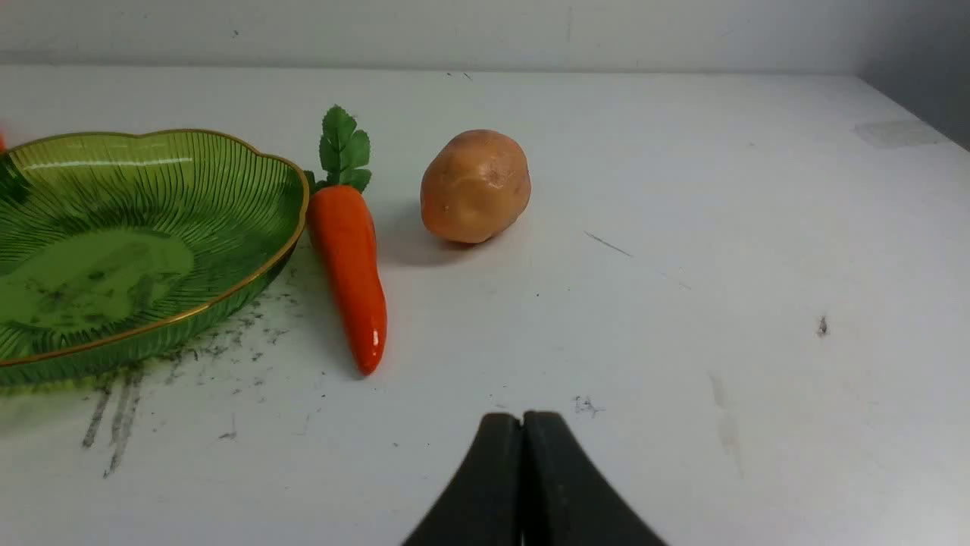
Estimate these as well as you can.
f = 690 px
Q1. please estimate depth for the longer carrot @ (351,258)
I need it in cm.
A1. approx. 38 cm

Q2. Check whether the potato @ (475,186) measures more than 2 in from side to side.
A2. yes

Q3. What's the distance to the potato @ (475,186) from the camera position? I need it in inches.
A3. approx. 16 in

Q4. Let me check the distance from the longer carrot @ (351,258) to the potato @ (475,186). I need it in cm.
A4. approx. 9 cm

